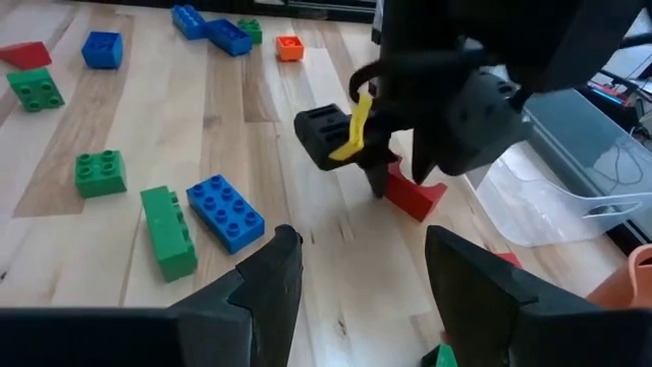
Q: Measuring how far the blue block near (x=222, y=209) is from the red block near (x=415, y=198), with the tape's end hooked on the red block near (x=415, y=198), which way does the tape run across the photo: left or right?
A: Left.
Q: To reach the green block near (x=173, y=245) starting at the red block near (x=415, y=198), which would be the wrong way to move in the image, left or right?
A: Right.
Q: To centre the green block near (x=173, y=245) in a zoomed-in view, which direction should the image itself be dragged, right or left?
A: Right.
